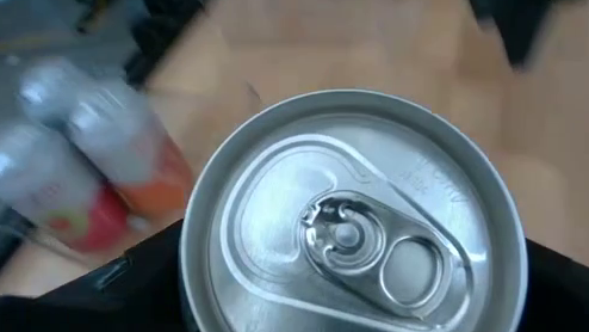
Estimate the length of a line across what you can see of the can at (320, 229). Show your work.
True span ≈ 6.8 cm
Opposite edges: (184, 229), (521, 229)
Span in pixels = 521 − 184 = 337 px
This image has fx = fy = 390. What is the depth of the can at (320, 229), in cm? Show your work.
Distance from the camera = focal length × true span / span in pixels = 390 × 6.8 / 337 = 7.9 cm
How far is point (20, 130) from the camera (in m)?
0.30
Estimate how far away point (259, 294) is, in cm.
7.6
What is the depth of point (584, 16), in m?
0.43
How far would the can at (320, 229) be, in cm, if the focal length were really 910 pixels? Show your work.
Distance from the camera = focal length × true span / span in pixels = 910 × 6.8 / 337 = 18.4 cm
